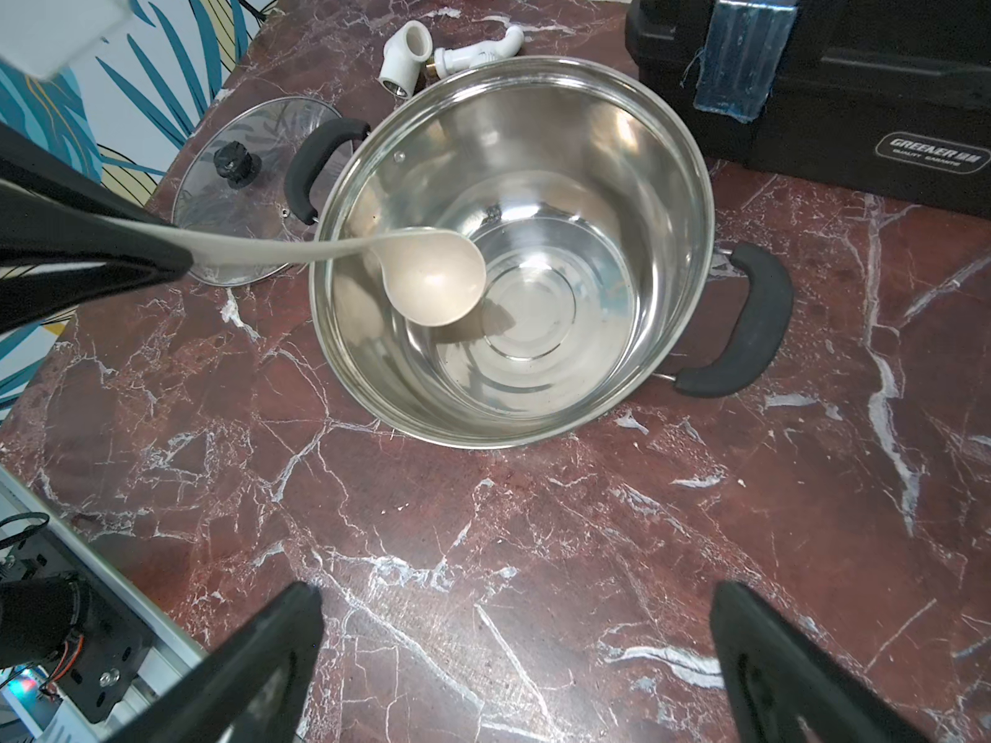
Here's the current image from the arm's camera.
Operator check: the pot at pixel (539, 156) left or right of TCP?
right

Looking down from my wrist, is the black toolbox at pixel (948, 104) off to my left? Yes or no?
no

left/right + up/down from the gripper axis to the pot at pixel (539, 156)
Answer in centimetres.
2.1cm right; 7.8cm up

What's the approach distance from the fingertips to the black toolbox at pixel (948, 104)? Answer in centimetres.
21.9cm

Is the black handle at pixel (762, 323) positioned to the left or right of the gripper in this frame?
right

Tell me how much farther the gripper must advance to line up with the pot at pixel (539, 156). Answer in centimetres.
30.6cm

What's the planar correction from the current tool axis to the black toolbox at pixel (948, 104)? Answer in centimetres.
25.3cm right; 10.6cm up

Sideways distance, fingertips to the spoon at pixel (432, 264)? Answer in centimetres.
6.7cm left

